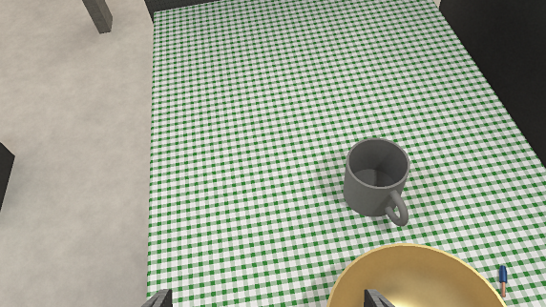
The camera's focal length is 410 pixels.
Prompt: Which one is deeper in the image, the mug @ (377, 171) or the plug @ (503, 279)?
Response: It would be the mug.

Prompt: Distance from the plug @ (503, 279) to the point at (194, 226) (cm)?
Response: Close to 39.8 cm.

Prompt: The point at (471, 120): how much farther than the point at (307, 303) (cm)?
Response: The point at (471, 120) sits 14.1 cm further back.

